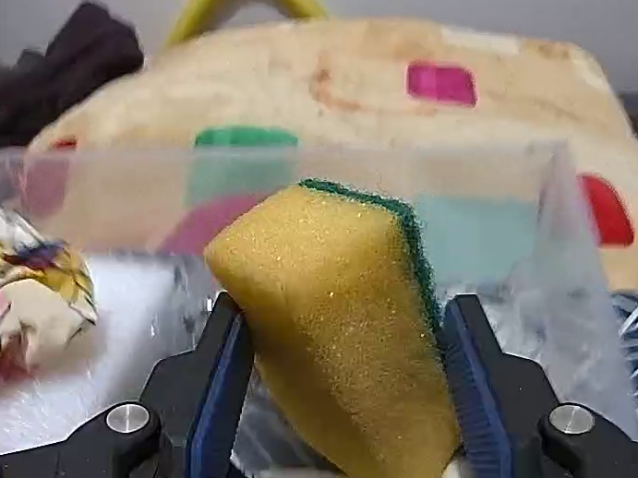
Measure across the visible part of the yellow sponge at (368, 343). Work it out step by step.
Physical size ~ 3.6 cm
Opposite edges: (271, 390), (435, 311)
Size in the image = sqrt((435 - 271)**2 + (390 - 311)**2) = 182 px
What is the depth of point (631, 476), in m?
0.061
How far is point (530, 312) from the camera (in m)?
0.221
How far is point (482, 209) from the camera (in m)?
0.222
